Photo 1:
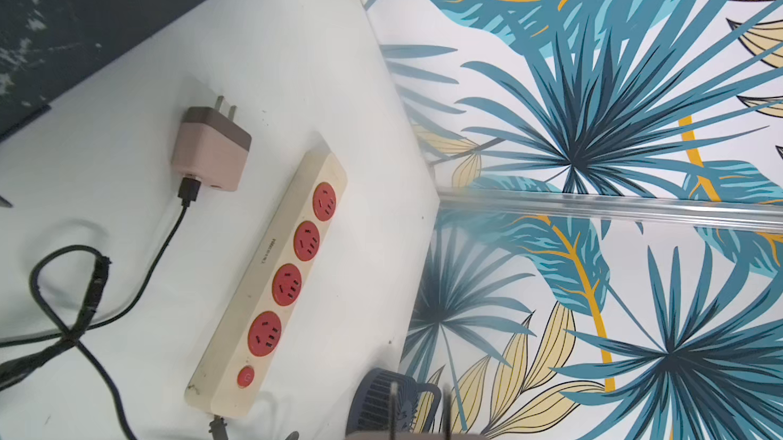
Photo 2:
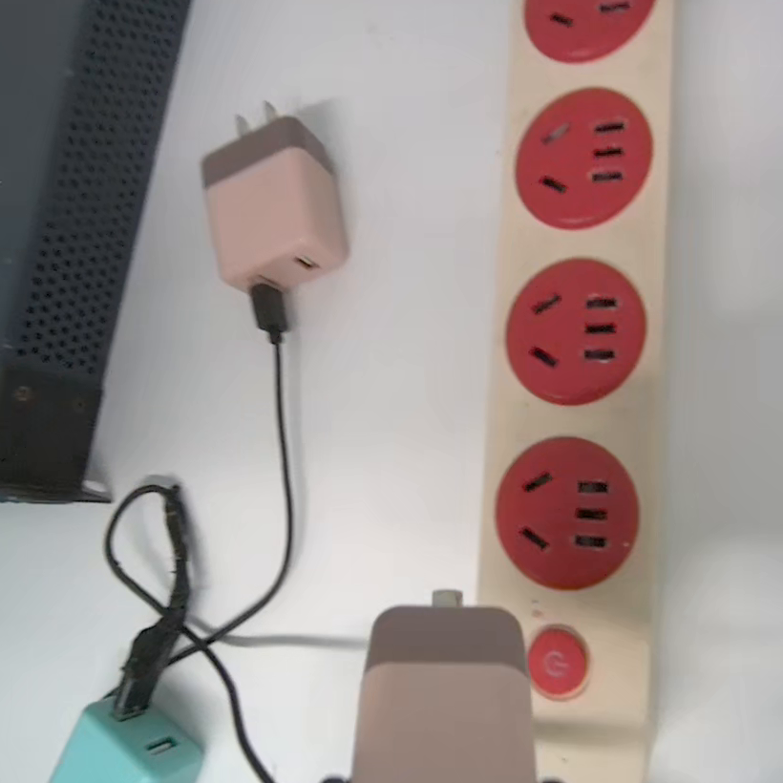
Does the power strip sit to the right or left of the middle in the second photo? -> right
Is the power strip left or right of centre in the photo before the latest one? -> left
